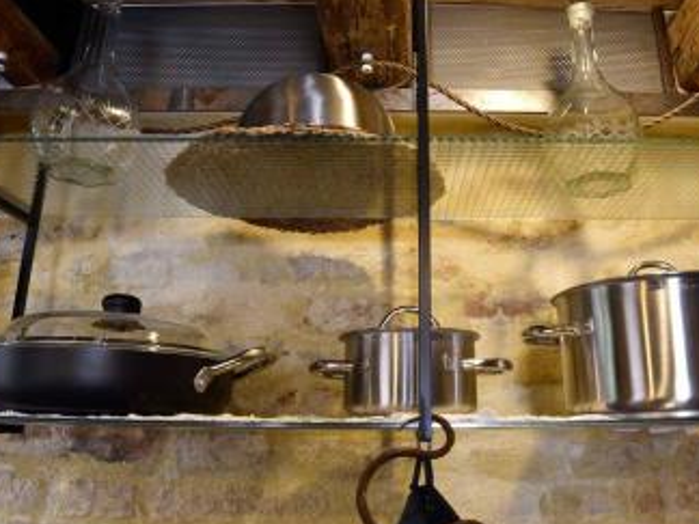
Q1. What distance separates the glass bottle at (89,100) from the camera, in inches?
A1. Depth: 54.3 in.

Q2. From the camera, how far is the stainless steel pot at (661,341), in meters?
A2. Close to 1.103 m.

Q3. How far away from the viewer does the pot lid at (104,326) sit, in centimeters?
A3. That's 117.5 cm.

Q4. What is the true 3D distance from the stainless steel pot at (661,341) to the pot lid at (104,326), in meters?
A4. Looks like 0.730 m.

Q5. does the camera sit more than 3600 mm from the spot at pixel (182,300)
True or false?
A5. false

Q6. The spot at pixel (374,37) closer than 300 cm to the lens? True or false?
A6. true

